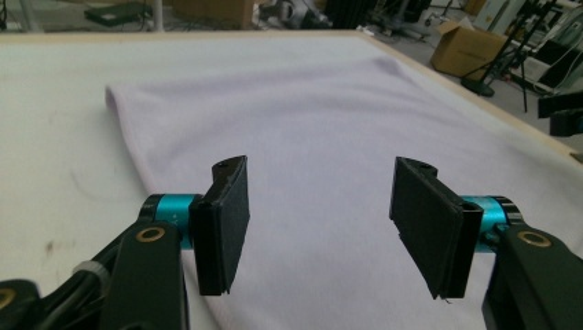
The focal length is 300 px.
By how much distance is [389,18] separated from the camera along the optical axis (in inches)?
119.76

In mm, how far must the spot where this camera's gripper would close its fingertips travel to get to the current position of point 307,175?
120

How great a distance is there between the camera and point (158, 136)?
0.750ft

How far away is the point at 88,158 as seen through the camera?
19.7 cm

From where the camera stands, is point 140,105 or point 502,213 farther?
point 140,105

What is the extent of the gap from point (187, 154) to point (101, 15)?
212.0 centimetres

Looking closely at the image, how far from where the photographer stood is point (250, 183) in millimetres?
214

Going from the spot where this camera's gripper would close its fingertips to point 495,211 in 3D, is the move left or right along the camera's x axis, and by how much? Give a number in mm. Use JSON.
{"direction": "right", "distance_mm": 42}

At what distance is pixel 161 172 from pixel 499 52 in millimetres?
2840

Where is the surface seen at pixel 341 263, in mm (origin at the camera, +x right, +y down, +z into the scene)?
(30, 60, 181)

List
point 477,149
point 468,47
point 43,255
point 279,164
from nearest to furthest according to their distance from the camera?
point 43,255 < point 279,164 < point 477,149 < point 468,47

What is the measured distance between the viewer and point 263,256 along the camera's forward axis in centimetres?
17.3

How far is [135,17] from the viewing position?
1893 millimetres

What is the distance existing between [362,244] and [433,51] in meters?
3.285

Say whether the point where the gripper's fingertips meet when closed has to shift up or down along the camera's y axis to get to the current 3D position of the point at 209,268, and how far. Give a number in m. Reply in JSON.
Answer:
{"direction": "down", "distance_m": 0.018}

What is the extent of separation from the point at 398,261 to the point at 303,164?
100 millimetres

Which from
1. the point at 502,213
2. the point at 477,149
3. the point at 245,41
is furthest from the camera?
the point at 245,41

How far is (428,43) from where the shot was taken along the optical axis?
3.120 meters

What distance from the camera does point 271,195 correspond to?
0.209 meters

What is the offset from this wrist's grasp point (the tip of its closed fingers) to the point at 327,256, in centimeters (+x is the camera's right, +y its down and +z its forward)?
(1.3, 4.8, 6.9)

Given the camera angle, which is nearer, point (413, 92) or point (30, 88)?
point (30, 88)

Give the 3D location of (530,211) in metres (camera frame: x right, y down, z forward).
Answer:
(0.212, 0.041, 0.264)

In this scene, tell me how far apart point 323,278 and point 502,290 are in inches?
4.51

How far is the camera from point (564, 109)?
1.039 feet

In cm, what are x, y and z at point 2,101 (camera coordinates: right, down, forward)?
(-21.4, -4.7, 22.0)

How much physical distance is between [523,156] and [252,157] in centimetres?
31.6

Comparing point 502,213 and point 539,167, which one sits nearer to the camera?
point 502,213
